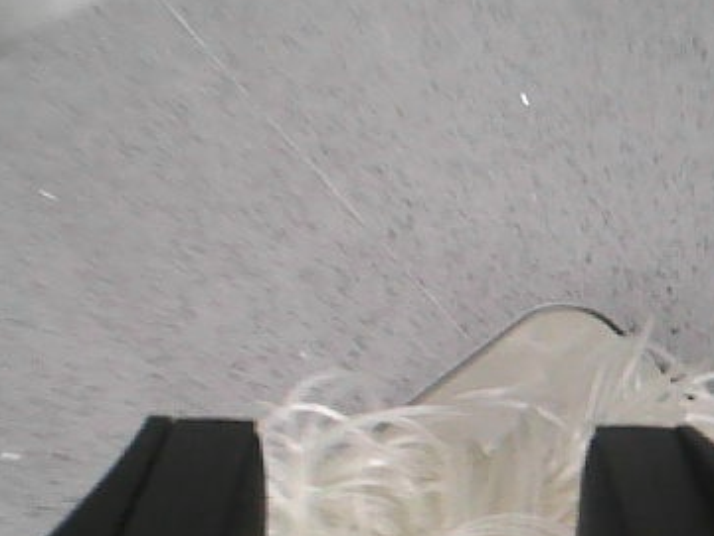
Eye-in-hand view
Question: Let me know the depth of point [390, 333]. (in centimetres)
Answer: 36.0 centimeters

Question: Let me know the depth of point [426, 117]. (in centimetres)
Answer: 42.0 centimeters

Question: Let me know the depth of point [451, 93]. (in centimetres)
Answer: 42.6 centimeters

